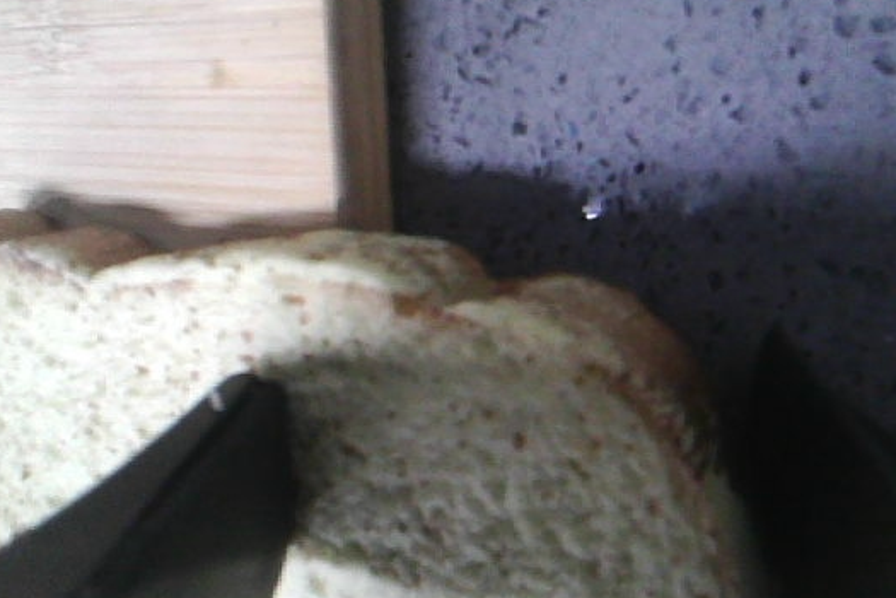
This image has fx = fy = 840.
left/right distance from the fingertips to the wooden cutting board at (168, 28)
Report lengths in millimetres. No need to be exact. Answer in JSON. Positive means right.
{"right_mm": -59}
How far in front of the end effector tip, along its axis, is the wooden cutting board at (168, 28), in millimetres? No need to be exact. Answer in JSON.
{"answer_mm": 47}
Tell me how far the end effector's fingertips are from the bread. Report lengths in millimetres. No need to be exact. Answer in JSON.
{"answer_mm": 6}
